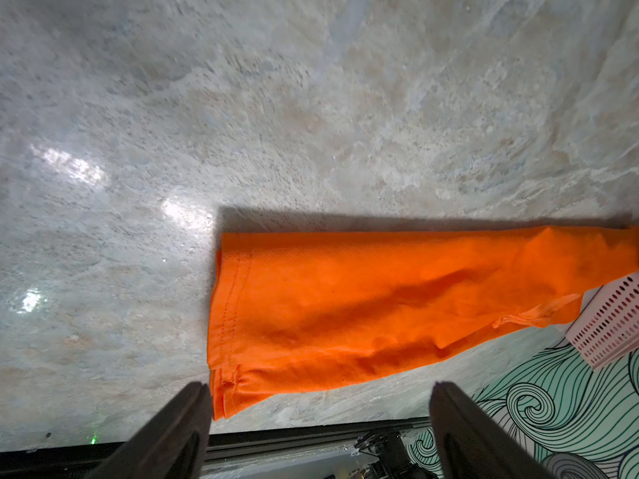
the spot at pixel (x=469, y=167) camera depth ... 7.2 inches
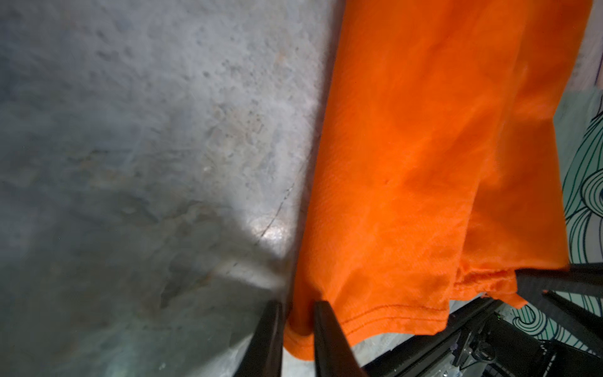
the spot at pixel (x=484, y=279) camera depth ... 6.8 inches
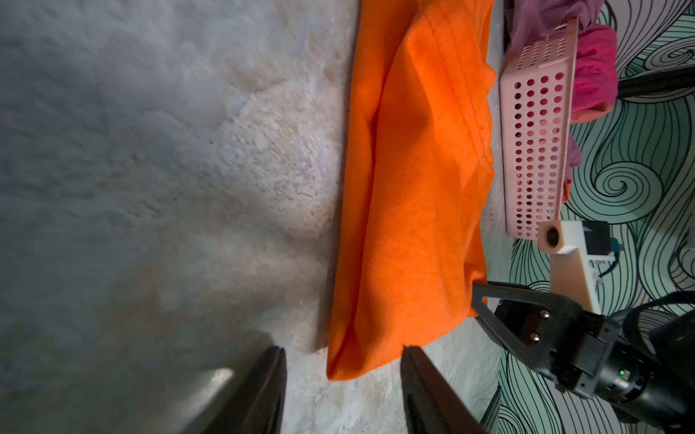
the spot at pixel (x=485, y=367) camera depth ... 16.8 inches
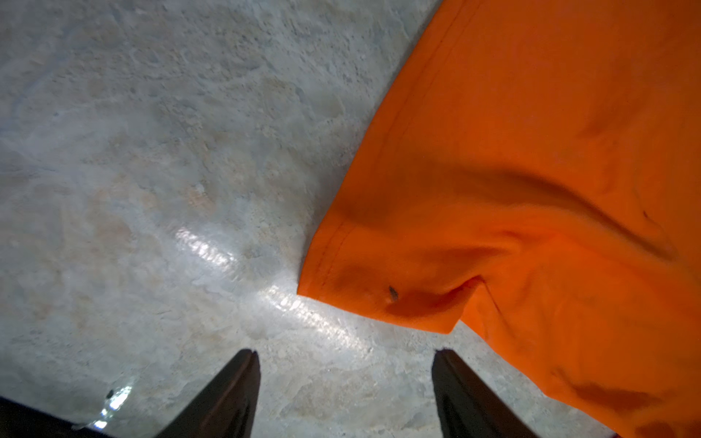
the spot at pixel (x=563, y=161) camera depth ... 5.9 inches
